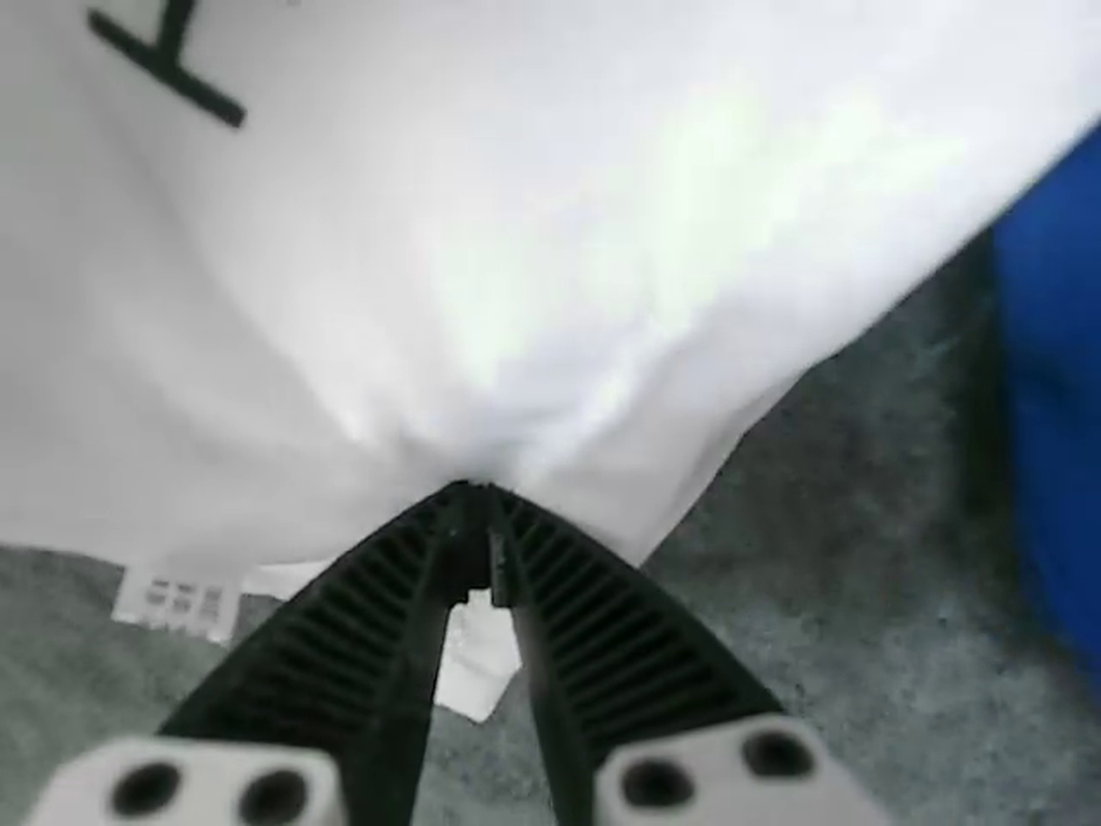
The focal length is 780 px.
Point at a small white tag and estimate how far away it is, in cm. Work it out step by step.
Position in the image: (200, 606)
Endpoints: (121, 588), (237, 614)
Size in pixels = √((237 - 121)² + (614 - 588)²) = 119 px
Physical size ≈ 2.0 cm
Distance from the camera = focal length · physical size / size in pixels = 780 · 2.0 / 119 = 13.1 cm
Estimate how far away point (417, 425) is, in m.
0.105
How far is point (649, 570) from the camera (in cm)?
12.3
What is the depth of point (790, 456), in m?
0.110
